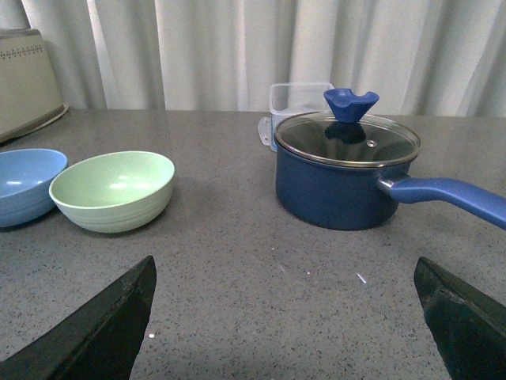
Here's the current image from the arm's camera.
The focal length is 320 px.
### left or right of the gripper, the green bowl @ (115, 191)?
Left

### The green bowl is how far from the camera (cm)?
41.9 cm

